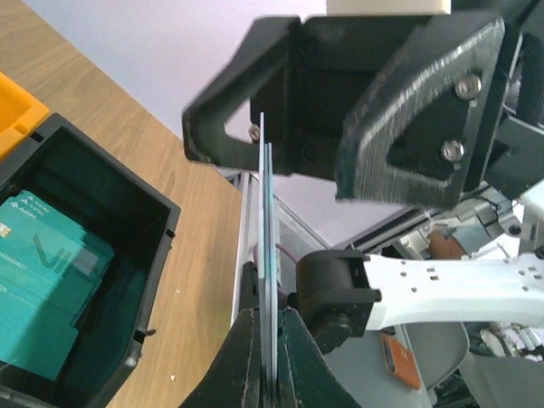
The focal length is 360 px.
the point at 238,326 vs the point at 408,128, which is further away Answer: point at 408,128
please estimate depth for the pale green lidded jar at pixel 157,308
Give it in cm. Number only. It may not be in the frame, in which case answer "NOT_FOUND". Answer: NOT_FOUND
